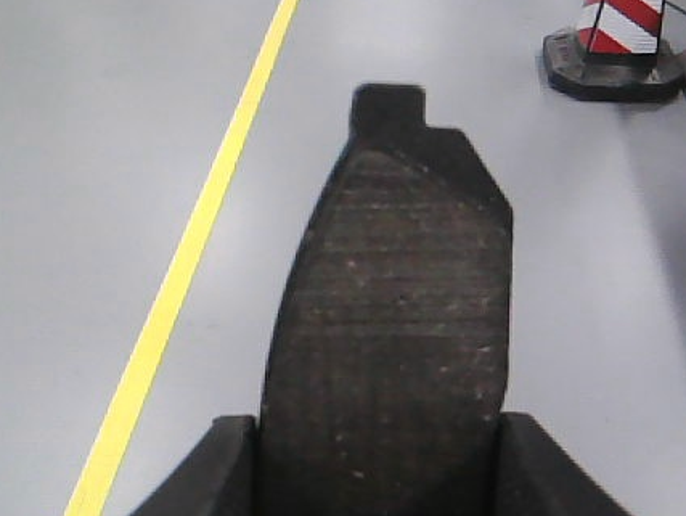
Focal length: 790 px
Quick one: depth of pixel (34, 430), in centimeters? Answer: ~135.1 centimeters
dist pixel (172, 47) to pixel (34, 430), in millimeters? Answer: ~1429 millimeters
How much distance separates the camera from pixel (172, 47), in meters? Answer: ~2.438 meters
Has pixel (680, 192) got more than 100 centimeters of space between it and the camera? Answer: Yes
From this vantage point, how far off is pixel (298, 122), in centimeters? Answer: ~210.3 centimeters
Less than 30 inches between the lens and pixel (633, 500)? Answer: No
